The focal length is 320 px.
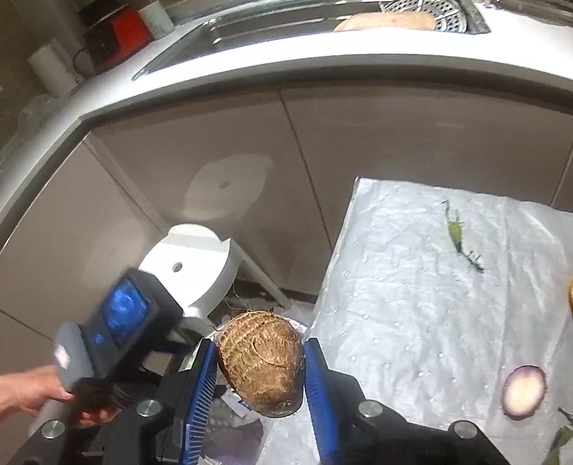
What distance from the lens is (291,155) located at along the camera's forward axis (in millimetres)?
567

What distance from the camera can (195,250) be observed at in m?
0.840

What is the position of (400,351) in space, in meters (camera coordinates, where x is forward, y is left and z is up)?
(0.280, -0.112, -0.111)

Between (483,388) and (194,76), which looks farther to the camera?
(194,76)

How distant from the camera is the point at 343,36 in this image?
0.407 m

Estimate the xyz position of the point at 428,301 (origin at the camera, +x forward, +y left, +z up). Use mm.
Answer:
(302, -147, -67)

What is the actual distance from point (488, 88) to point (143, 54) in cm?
92.6

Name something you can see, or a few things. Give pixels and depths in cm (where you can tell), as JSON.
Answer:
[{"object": "white-covered table", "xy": [416, 342], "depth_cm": 28.0}, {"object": "purple onion slice", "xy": [524, 390]}, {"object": "sink", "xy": [312, 25], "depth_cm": 75.4}]

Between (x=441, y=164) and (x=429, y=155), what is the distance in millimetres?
25

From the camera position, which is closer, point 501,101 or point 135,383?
point 135,383

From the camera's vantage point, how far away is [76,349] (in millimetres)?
223

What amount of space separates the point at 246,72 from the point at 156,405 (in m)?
0.465

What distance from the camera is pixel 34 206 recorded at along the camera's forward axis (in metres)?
0.563

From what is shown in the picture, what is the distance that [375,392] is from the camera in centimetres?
26.2

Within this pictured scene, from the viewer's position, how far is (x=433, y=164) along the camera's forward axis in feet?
1.511

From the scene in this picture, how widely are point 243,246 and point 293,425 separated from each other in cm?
69.6

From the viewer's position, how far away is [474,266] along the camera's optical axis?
1.012 feet

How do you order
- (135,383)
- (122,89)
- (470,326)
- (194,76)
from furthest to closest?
(122,89), (194,76), (470,326), (135,383)
